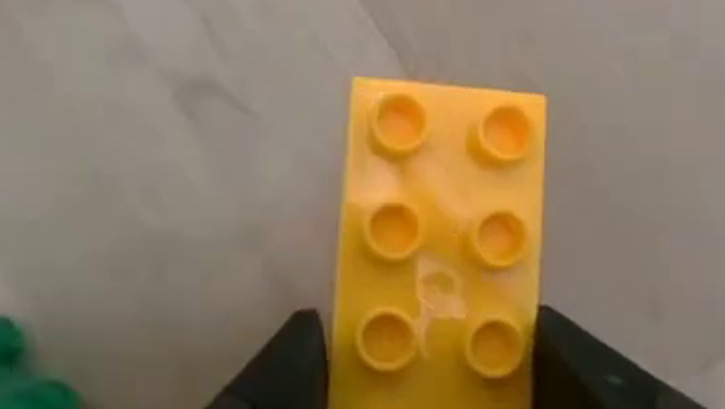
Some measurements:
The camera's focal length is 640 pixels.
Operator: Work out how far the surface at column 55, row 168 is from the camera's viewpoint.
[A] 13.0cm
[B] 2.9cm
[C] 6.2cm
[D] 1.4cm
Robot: A
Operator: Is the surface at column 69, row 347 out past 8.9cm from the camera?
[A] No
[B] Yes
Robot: B
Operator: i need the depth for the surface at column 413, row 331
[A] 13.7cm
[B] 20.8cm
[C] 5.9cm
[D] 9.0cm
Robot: D
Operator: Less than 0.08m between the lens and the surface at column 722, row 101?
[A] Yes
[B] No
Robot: B
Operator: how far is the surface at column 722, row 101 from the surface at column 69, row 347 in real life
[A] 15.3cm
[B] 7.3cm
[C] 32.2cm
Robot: A
